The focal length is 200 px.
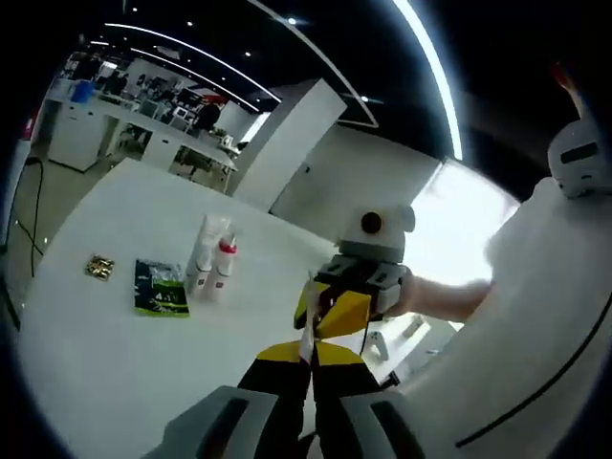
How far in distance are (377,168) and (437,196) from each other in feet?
3.351

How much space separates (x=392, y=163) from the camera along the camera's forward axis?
267.2 cm

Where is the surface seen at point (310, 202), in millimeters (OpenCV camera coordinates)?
(-37, -791, 3359)

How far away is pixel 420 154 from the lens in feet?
8.014

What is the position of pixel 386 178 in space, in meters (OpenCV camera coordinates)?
(1.082, -1.031, 2.683)

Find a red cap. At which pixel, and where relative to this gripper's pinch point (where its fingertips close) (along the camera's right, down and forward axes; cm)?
(228, 246), offset (-17.3, -5.6, 27.1)

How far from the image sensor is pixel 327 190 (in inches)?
126.67

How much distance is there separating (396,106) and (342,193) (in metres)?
1.614

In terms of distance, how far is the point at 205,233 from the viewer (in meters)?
0.347

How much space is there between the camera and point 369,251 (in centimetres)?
23.4

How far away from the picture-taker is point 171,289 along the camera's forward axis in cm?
34.2

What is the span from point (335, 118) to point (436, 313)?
10.426 feet

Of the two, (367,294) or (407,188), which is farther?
(407,188)

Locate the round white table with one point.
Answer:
(105, 355)

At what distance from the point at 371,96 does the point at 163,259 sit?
315.2 centimetres

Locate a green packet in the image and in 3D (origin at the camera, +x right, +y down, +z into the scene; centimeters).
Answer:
[159,288], at (-31.0, 7.9, 31.8)

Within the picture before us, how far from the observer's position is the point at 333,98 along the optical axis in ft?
7.873

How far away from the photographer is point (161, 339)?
9.52 inches

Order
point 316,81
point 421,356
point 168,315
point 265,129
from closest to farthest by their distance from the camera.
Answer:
point 168,315
point 421,356
point 316,81
point 265,129

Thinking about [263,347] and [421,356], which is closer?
[263,347]
